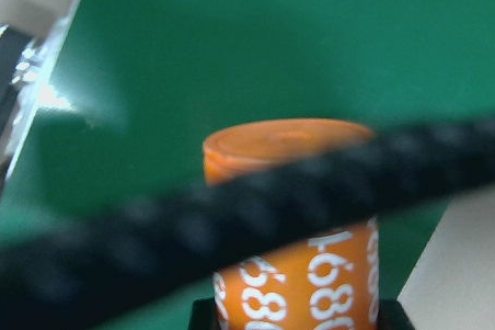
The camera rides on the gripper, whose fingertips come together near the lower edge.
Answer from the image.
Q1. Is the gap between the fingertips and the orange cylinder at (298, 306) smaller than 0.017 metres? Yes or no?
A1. No

